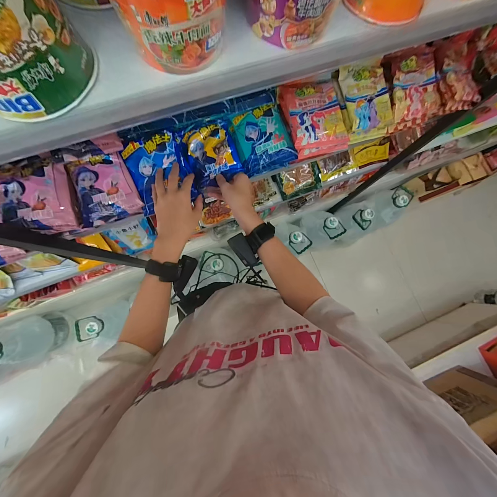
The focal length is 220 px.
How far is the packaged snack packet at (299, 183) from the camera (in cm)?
90.1
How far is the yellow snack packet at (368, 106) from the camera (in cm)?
54.9
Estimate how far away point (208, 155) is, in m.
0.526
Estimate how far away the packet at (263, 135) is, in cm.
55.4
